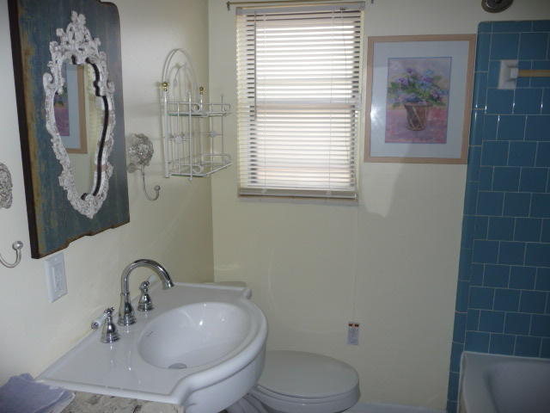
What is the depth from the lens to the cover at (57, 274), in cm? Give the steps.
Opposite edges: (53, 254), (60, 298)
Real span across the view ≈ 10.3 cm
Apparent span = √((60 − 53)² + (298 − 254)²) = 45 px
Focal length ≈ 440 px
Distance from the camera = focal length × real span / apparent span = 440 × 10.3 / 45 = 100.7 cm
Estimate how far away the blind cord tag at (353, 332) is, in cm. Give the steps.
Opposite edges: (354, 322), (352, 345)
Real span across the view ≈ 11.2 cm
Apparent span = √((354 − 352)² + (345 − 322)²) = 23 px
Distance from the camera = focal length × real span / apparent span = 440 × 11.2 / 23 = 214.3 cm
